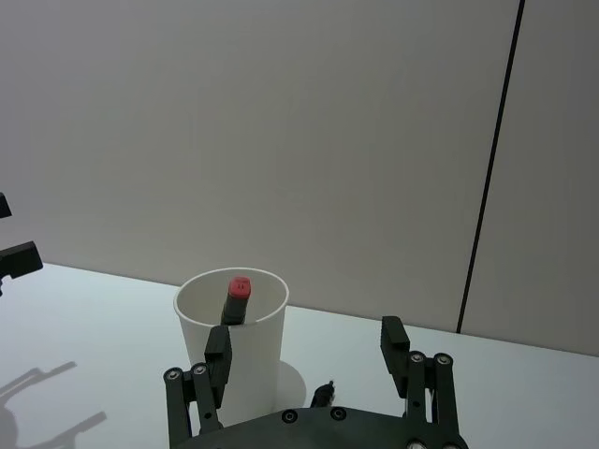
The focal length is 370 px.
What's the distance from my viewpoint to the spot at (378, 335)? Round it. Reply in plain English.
The distance between the lens and the spot at (378, 335) is 0.42 metres.

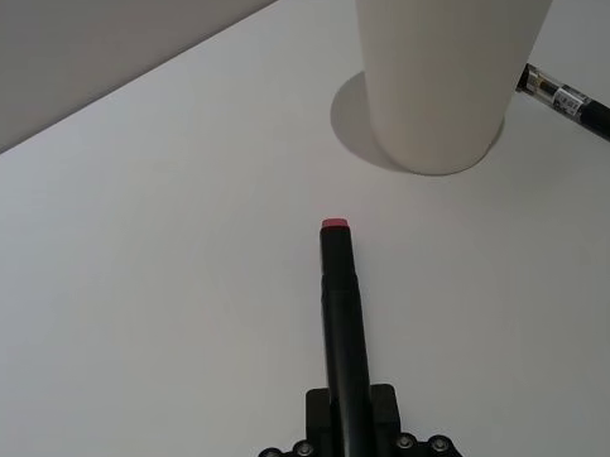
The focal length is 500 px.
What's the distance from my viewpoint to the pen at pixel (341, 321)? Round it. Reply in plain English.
The distance between the lens and the pen at pixel (341, 321) is 0.18 metres.

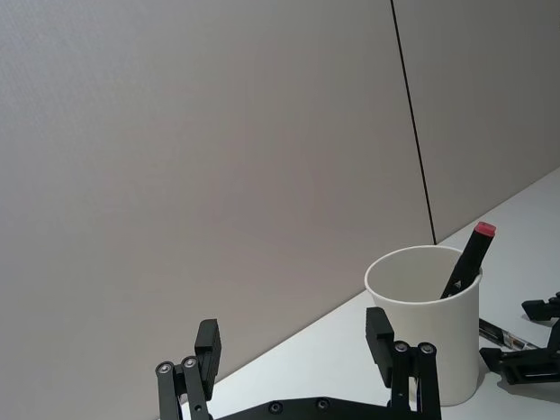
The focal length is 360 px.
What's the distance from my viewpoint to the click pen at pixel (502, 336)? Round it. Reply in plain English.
The distance between the lens and the click pen at pixel (502, 336) is 0.33 metres.

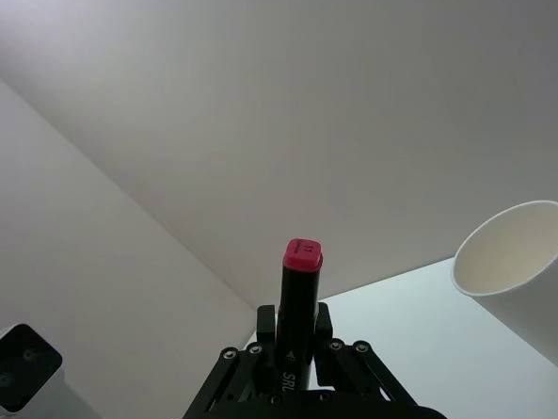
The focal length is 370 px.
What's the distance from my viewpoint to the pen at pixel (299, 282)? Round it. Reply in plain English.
The distance between the lens and the pen at pixel (299, 282) is 0.14 metres.

